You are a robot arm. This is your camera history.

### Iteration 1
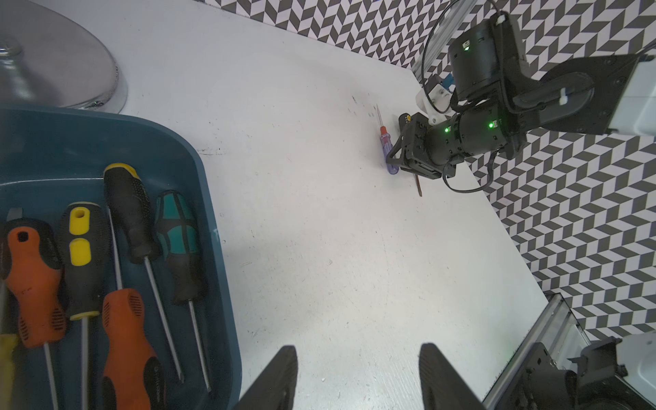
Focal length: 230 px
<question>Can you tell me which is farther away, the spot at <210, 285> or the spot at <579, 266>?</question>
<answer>the spot at <579, 266></answer>
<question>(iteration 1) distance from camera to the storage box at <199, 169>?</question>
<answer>201 millimetres</answer>
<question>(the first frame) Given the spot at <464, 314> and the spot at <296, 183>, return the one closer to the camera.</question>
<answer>the spot at <296, 183></answer>

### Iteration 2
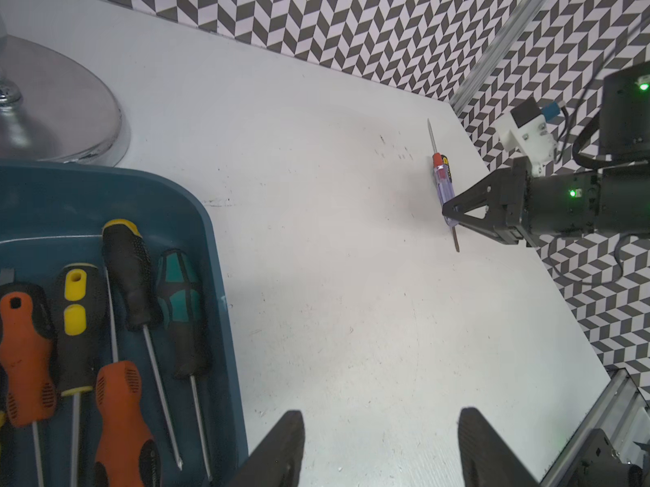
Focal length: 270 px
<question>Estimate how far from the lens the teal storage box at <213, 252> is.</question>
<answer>225 millimetres</answer>
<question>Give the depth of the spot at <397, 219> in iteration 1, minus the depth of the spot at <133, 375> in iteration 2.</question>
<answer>191 millimetres</answer>
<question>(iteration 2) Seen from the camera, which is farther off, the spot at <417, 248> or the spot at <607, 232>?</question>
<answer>the spot at <417, 248></answer>
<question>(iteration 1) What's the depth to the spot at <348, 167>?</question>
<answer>396 millimetres</answer>
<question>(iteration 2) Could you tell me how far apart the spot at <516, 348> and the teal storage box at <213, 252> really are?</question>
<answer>443 millimetres</answer>
